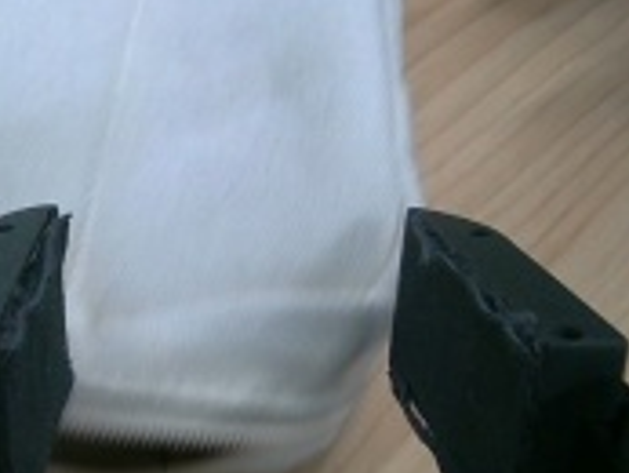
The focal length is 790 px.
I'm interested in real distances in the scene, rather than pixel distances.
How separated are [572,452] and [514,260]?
0.02m

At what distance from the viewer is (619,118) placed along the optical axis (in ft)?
0.82

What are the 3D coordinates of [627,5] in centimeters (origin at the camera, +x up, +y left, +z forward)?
(7.6, -10.2, 28.8)

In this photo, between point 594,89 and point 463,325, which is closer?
point 463,325

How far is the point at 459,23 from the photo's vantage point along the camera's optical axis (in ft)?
0.83

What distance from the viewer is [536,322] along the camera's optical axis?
82 millimetres

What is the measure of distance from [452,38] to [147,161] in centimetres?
12.1

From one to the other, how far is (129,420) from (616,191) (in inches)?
6.26

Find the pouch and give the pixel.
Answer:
(176, 121)

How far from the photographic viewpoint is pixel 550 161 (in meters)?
0.23

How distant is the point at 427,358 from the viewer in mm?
100

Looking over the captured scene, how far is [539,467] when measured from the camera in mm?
80

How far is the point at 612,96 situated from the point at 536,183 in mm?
52

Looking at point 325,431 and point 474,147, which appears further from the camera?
point 474,147

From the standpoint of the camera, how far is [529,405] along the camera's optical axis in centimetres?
7.9

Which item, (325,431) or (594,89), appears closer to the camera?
(325,431)

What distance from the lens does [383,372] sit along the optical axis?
0.17m

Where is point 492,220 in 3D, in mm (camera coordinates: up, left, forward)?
(4, -43, 209)
